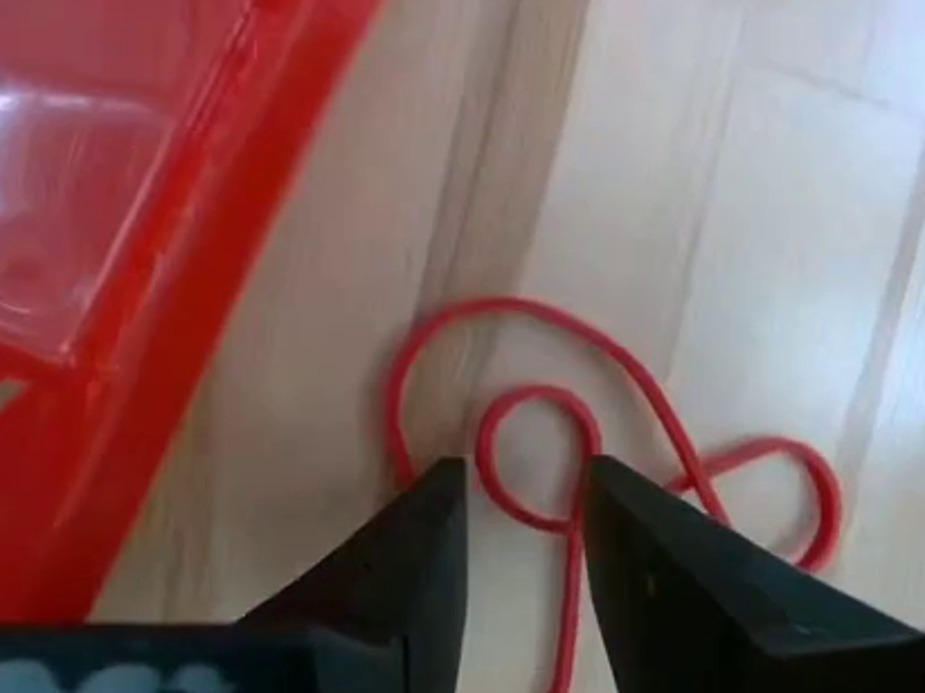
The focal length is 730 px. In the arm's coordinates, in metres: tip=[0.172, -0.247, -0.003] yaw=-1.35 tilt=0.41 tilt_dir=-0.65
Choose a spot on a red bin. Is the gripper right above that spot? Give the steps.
Red bin: at (10, 289)
Spot straight below the gripper: (512, 476)
Offset right in the image ≈ -0.071 m
Offset up in the image ≈ 0.030 m
Image right, in the arm's axes = (cos(yaw), sin(yaw)) = (cos(-1.35), sin(-1.35)) = (0.219, -0.976)
Image up, in the arm's axes = (-sin(yaw), cos(yaw)) = (0.976, 0.219)
Move = offset right × image right + offset up × image up = -0.071 × (0.219, -0.976) + 0.030 × (0.976, 0.219) = (0.014, 0.076) m
New position = tip + move = (0.172, -0.247) + (0.014, 0.076) = (0.186, -0.171) m
Length of the move = √(0.014² + 0.076²) = 0.077 m
Lined up (within 0.02 m)? 0.077 ≥ 0.02, so no
